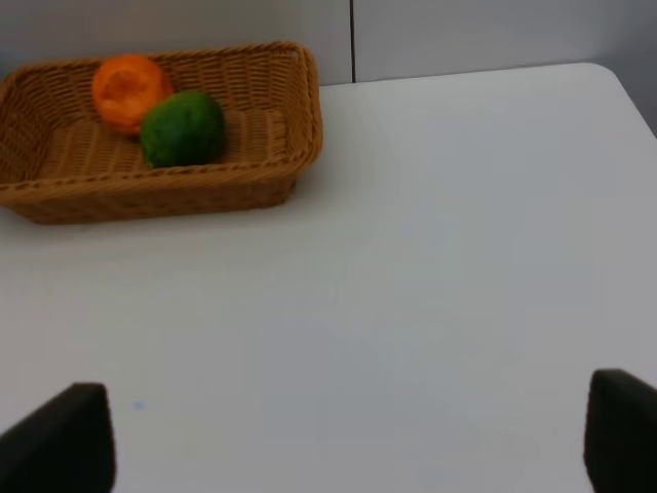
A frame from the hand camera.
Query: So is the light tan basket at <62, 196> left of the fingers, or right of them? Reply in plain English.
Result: To bring the tool in line with the light tan basket at <62, 196>, nudge it left.
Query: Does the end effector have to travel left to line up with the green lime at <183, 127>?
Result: Yes
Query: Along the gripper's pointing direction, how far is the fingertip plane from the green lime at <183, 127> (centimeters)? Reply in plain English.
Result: Along the gripper's pointing direction, the green lime at <183, 127> lies ahead of the fingertips by 42.7 centimeters.
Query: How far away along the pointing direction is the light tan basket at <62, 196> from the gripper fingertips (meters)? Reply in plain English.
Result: The approach depth from the fingertips to the light tan basket at <62, 196> is about 0.364 meters.
